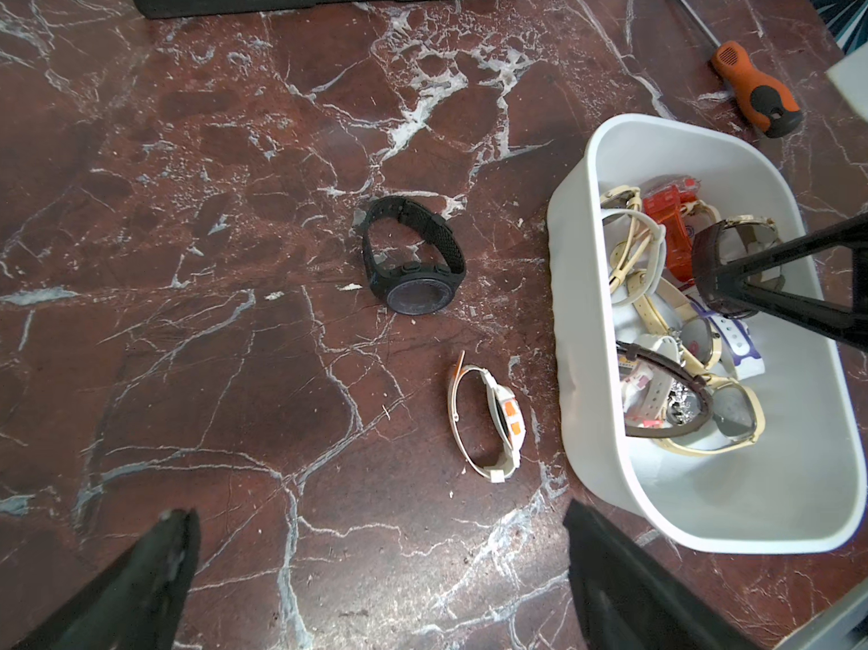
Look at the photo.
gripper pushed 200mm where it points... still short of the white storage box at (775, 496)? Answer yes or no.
no
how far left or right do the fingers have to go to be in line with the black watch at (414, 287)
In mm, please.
20 to the right
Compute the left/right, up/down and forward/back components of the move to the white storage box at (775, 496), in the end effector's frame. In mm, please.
240 to the right, then 114 down, then 96 forward
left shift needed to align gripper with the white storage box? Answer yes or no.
no
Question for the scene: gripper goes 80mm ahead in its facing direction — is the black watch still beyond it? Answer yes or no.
yes
